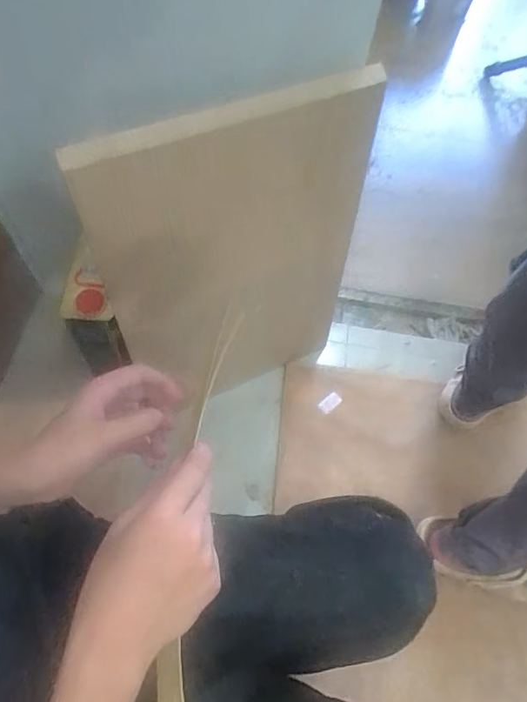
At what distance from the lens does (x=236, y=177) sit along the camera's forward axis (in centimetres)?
57.9

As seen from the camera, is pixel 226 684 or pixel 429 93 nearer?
pixel 226 684

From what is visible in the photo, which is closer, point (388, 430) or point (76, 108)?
point (76, 108)

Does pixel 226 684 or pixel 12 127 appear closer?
pixel 226 684

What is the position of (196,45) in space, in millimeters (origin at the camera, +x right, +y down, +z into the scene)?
(-78, -359, 574)

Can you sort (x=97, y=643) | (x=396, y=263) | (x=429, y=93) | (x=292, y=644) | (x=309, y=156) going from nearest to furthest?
(x=97, y=643)
(x=292, y=644)
(x=309, y=156)
(x=396, y=263)
(x=429, y=93)

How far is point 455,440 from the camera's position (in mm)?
922

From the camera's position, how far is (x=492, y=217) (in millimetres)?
1229

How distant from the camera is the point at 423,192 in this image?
126.1 cm

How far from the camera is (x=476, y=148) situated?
1.40 metres

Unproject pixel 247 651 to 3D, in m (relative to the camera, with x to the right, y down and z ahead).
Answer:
(-0.013, 0.245, 0.395)

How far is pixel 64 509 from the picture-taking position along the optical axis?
479mm

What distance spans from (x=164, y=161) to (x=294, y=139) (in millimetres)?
163

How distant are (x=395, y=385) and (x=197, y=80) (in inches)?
25.43

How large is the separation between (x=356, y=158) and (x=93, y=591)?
582mm

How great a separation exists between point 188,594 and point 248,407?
626 mm

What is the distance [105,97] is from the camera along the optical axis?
71.5cm

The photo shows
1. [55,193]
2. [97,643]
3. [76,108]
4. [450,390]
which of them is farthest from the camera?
[450,390]

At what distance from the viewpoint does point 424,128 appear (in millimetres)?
1401

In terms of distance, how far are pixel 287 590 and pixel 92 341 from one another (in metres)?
0.52

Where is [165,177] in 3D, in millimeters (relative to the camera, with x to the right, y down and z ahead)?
(-106, -188, 528)

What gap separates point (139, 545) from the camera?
29.6 cm

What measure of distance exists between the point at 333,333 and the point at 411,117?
0.76m
